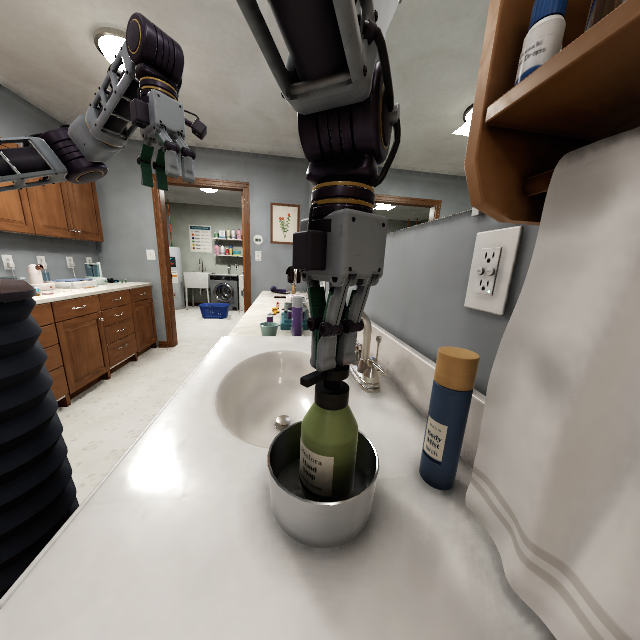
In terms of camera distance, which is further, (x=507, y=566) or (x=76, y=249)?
(x=76, y=249)

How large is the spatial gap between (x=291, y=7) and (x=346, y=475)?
1.304 feet

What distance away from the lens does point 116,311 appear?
7.892 ft

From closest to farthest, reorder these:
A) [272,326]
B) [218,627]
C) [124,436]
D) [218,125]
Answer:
1. [218,627]
2. [272,326]
3. [124,436]
4. [218,125]

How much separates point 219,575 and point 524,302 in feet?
1.256

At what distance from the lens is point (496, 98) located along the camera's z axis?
8.14 inches

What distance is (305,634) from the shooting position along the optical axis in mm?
197

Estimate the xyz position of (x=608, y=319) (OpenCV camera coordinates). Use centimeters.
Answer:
(18.2, 0.0, 15.2)

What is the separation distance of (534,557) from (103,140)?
3.384 feet

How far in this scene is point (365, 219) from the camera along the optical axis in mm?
216

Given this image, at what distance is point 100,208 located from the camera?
279.6cm

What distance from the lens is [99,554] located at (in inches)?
9.60

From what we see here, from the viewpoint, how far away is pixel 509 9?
193 millimetres

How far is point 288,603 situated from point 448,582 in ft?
0.505

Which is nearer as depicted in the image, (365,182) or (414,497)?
(365,182)

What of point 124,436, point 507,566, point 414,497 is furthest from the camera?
point 124,436

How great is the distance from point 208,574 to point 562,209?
44.6 cm

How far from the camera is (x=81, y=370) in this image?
1997 mm

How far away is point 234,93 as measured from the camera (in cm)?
187.9

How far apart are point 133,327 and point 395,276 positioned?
3.044 meters

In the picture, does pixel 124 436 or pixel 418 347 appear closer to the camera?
pixel 418 347

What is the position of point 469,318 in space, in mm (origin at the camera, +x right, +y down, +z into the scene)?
(250, -3, 405)

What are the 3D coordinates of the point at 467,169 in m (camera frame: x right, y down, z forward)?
(0.139, -0.142, 0.228)
